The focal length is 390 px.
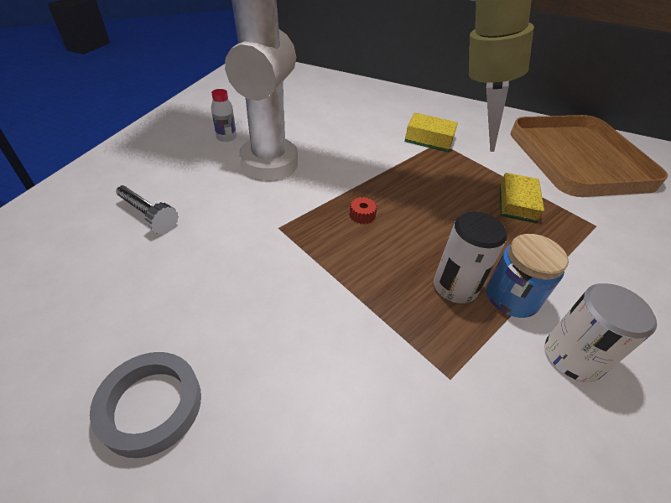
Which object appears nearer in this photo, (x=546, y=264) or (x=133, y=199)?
(x=546, y=264)

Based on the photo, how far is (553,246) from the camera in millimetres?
512

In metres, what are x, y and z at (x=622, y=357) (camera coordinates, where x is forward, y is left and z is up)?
(0.445, -0.324, -0.120)

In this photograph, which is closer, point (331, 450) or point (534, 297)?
point (331, 450)

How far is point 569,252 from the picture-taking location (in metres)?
0.648

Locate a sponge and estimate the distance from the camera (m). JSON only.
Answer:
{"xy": [521, 198], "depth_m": 0.692}

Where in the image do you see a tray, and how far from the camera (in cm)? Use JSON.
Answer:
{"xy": [586, 156], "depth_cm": 85.7}

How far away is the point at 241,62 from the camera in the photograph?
1.947 feet

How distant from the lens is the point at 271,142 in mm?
703

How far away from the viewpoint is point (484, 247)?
476 mm

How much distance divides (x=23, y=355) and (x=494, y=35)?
69.4 centimetres

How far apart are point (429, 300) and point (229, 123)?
0.535 meters

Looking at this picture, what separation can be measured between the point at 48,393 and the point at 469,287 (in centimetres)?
52.2

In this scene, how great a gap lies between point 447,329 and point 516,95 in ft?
2.414

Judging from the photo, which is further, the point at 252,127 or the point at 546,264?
the point at 252,127

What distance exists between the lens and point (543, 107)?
981mm

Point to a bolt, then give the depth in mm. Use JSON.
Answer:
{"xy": [154, 215], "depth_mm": 591}

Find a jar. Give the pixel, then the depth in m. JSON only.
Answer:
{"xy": [526, 275], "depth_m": 0.496}

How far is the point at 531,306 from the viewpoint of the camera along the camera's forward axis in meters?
0.525

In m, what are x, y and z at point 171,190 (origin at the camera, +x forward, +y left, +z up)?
(0.702, 0.292, 0.108)

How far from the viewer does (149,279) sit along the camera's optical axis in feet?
1.845
